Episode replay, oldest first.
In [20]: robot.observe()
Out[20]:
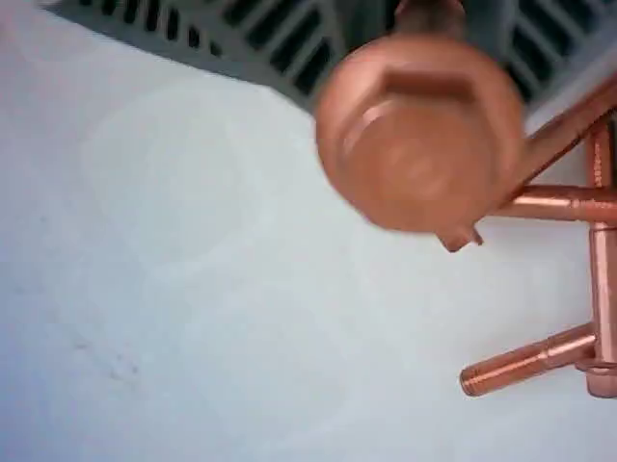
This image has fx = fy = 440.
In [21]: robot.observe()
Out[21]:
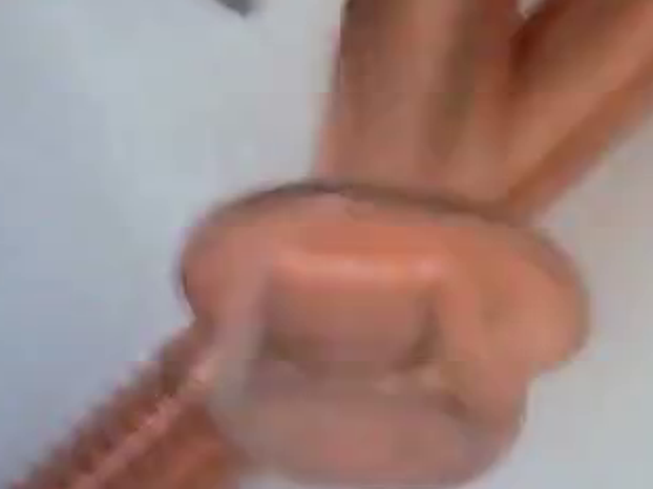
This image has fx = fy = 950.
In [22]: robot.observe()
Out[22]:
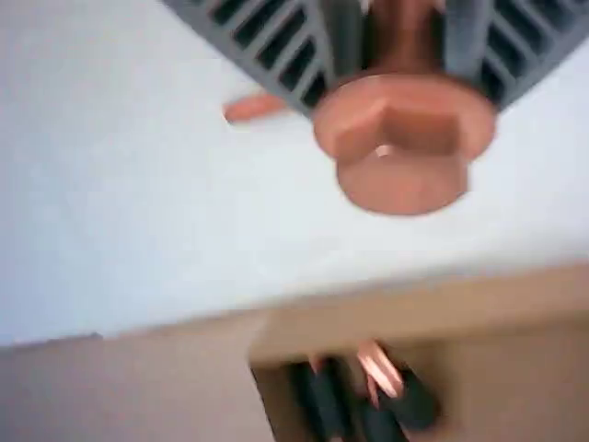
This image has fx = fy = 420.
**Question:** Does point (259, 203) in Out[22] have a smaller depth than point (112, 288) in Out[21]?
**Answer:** no

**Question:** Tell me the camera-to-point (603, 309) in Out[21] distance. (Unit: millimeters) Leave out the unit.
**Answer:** 130

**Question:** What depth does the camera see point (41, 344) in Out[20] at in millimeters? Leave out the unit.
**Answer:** 204

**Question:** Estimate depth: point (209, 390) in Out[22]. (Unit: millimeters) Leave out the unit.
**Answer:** 310

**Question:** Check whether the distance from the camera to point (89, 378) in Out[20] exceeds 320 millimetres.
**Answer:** no

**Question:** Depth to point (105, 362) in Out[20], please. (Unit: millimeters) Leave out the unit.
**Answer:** 203

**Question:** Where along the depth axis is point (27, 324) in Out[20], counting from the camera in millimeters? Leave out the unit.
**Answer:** 205

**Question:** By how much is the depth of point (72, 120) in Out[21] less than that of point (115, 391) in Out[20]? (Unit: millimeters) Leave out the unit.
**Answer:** 76

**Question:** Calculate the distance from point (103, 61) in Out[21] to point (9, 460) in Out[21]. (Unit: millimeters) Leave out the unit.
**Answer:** 66

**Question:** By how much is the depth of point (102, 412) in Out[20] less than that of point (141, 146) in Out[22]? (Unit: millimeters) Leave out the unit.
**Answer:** 147

